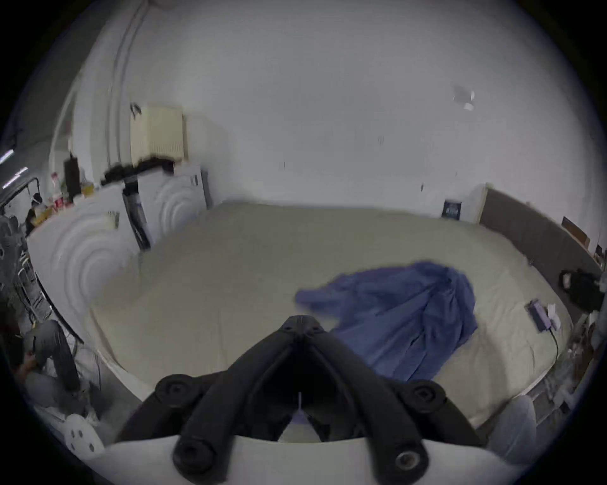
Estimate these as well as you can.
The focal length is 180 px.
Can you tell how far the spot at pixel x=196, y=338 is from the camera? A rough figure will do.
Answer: Estimated at 30 centimeters.
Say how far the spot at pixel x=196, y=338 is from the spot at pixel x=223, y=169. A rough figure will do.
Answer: Straight line: 124 centimeters.
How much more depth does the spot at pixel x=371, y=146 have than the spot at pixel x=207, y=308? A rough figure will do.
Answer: Around 60 centimeters, I think.
